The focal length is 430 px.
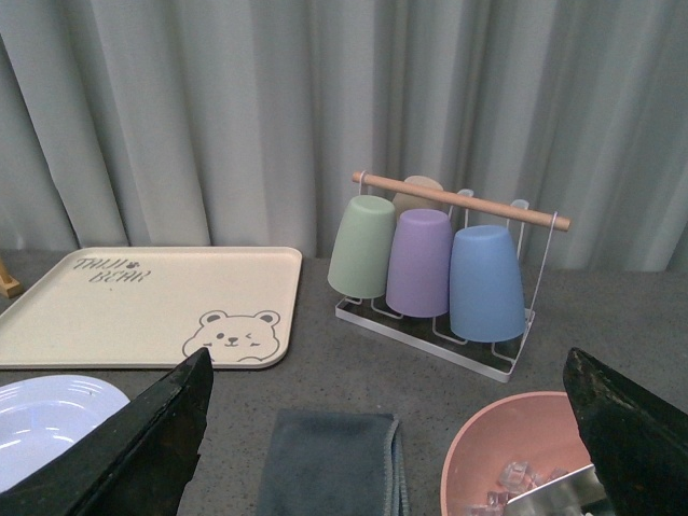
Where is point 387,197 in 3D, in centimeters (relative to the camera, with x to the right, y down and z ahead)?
(5.6, -7.7, 55.2)

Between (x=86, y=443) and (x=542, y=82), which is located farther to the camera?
(x=542, y=82)

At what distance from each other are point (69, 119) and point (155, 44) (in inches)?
6.65

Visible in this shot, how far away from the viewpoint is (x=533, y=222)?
448mm

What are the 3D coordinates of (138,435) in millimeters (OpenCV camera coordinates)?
(-34, 30, 70)

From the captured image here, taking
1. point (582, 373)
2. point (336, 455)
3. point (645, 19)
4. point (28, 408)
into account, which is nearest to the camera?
point (582, 373)

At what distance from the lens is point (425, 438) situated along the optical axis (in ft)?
1.338

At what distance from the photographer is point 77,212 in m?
0.677

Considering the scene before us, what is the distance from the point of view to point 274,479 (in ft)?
1.193

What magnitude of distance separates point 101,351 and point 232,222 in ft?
0.906

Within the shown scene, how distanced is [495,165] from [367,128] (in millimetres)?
204

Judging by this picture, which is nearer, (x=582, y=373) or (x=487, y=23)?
(x=582, y=373)

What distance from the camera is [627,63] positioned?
1.817 ft

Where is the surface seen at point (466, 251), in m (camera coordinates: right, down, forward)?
(0.123, -0.006, 0.429)

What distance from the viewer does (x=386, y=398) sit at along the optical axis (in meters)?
0.452

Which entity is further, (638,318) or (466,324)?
(638,318)

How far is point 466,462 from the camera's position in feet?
0.996

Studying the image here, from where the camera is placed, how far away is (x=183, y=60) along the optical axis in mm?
586

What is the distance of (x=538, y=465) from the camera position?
1.121ft

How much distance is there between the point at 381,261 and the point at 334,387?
0.150m

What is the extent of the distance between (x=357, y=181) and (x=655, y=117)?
441 millimetres

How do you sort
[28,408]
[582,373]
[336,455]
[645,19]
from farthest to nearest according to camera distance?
[645,19] → [28,408] → [336,455] → [582,373]

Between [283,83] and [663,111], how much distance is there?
20.93 inches
